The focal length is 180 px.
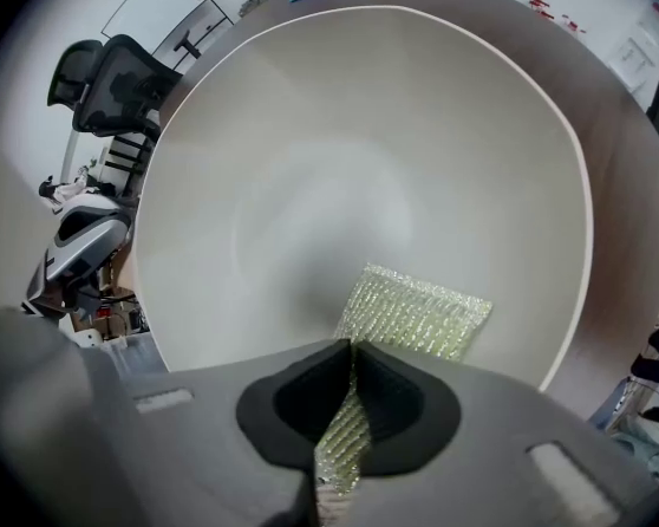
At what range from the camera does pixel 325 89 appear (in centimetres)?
12.9

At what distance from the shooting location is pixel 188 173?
23.0 cm

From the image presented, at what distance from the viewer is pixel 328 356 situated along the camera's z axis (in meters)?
0.08

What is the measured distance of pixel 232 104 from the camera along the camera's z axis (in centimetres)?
21.1

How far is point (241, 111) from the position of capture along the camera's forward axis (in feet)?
0.65

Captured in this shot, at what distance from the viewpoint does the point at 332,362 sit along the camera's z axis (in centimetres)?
8.5

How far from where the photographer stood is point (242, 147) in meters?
0.19
